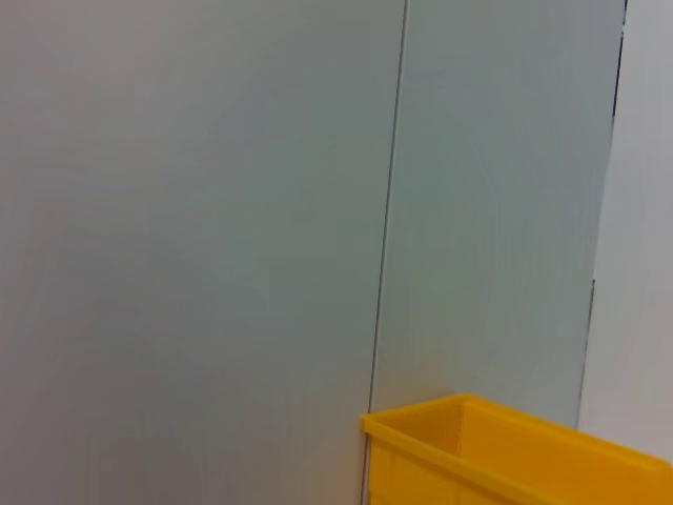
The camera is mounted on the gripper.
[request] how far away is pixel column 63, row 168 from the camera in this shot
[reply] 0.326 m.
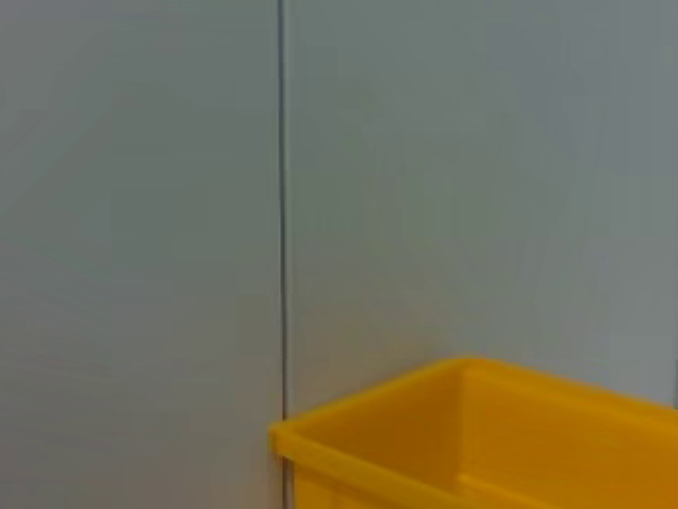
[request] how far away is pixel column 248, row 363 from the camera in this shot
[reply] 0.482 m.
